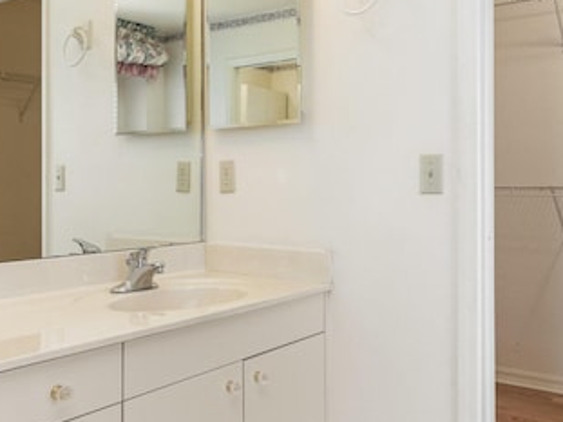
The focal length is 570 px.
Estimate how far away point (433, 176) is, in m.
1.652
